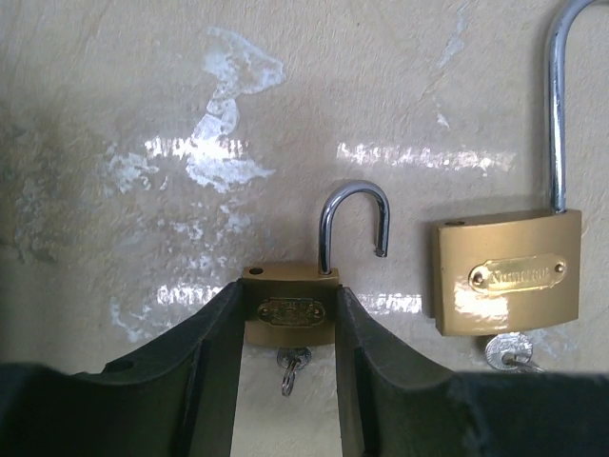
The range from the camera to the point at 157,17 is 14 cm.
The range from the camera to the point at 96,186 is 15 cm.
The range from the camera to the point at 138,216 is 15 cm.
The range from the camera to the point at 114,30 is 14 cm.
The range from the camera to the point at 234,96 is 14 cm.
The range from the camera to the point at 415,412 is 5 cm.
